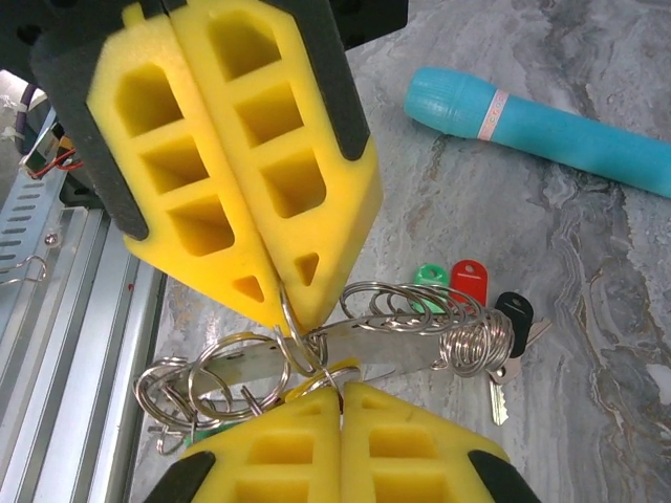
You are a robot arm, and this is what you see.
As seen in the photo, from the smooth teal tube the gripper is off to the left.
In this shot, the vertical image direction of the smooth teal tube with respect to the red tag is up.
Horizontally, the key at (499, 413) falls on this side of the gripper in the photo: right
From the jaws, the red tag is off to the right as seen in the photo.
